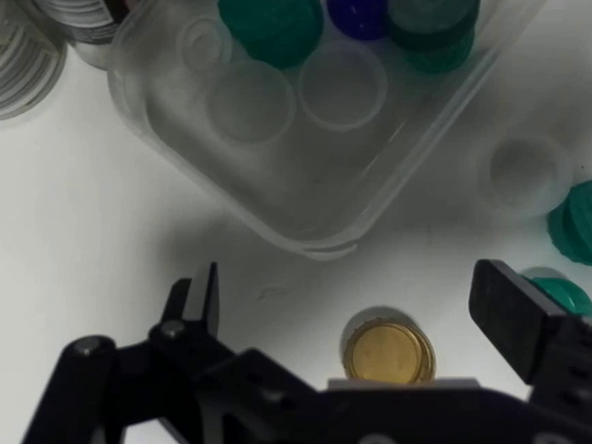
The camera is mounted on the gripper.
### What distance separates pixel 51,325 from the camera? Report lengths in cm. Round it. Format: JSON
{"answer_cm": 20}

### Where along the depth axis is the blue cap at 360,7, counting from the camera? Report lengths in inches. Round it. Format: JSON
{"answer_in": 8}

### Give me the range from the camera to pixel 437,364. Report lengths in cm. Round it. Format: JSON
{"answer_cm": 22}

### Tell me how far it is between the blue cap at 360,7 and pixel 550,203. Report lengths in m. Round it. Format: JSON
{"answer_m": 0.13}

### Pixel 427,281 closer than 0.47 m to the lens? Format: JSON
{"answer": true}

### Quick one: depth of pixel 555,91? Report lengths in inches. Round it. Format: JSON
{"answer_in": 9}

